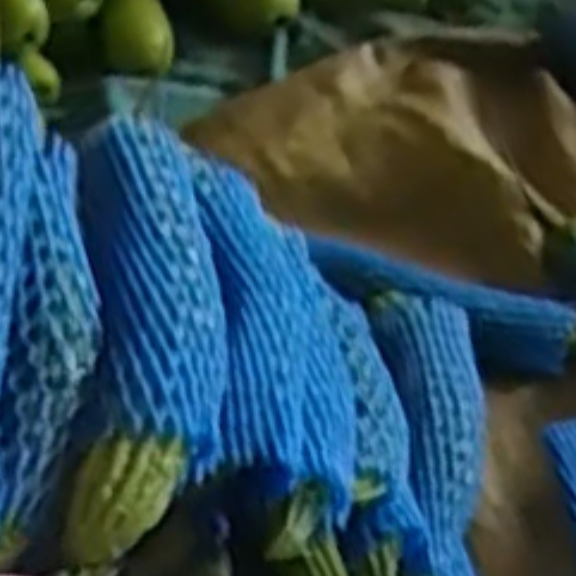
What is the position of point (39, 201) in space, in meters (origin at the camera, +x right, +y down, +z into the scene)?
(-0.125, -0.043, 0.675)

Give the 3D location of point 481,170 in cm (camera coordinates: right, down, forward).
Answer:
(16.0, -9.8, 114.8)

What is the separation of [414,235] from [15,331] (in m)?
0.544

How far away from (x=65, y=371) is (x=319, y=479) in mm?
144

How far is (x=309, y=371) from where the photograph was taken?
0.735 meters

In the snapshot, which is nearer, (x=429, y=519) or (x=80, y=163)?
(x=80, y=163)

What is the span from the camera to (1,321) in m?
0.617

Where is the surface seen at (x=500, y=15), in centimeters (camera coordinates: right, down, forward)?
(21.4, -27.6, 139.5)

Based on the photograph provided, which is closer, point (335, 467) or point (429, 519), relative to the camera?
point (335, 467)

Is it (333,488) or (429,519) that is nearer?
(333,488)

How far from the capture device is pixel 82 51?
136.3 cm

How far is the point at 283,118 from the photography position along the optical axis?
1.232m

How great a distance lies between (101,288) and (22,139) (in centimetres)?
8.3

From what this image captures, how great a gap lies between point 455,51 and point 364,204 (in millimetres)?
226

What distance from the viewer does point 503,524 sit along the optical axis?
0.932m

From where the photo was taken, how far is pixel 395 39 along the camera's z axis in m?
1.295

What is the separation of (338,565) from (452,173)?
48.7 cm

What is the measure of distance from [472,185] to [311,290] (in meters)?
0.360

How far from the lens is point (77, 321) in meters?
0.654

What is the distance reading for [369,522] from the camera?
75.9 cm

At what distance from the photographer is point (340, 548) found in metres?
0.763
